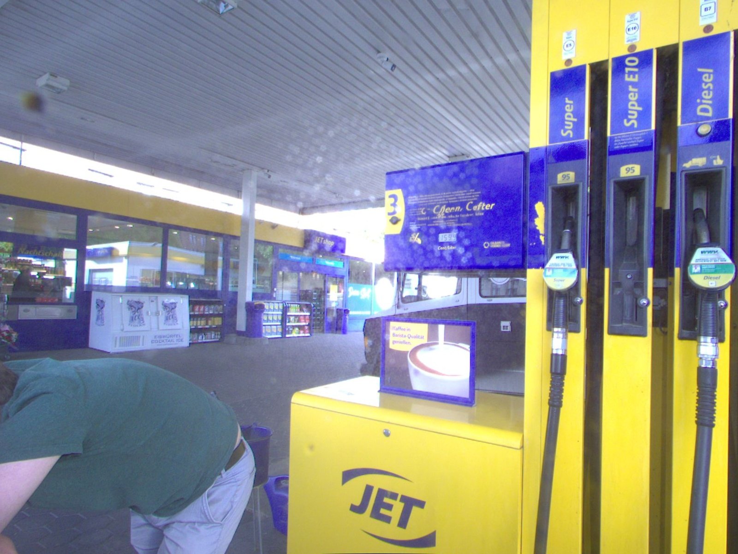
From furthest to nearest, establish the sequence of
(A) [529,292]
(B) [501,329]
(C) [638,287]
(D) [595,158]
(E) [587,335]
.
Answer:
(B) [501,329], (E) [587,335], (A) [529,292], (D) [595,158], (C) [638,287]

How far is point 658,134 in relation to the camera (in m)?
1.23

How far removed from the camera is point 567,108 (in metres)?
1.16

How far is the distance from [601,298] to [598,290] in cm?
4

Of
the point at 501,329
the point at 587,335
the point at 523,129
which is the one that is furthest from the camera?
the point at 501,329

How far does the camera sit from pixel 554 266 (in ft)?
3.75

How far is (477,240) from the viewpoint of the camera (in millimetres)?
1247

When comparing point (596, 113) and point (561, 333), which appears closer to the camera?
point (596, 113)

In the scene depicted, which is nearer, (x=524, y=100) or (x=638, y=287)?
(x=638, y=287)

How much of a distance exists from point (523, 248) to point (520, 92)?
0.39 metres

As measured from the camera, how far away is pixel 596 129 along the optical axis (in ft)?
4.32

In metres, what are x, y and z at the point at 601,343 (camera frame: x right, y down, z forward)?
(2.49, 0.67, 4.67)

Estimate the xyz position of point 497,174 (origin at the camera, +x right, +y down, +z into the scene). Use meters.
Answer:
(0.38, -0.28, 1.27)

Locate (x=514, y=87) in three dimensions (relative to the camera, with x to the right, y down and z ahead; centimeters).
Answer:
(39, -47, 116)

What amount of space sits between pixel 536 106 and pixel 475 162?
21 centimetres

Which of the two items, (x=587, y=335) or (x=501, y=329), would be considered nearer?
(x=587, y=335)

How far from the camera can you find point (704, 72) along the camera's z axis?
1.20 meters

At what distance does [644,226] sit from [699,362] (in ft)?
13.0

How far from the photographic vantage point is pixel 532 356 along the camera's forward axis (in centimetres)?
509

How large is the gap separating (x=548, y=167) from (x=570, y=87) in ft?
0.67

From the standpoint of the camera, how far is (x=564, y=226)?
132cm

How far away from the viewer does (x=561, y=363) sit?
16.1 ft

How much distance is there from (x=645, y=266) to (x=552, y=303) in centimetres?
25
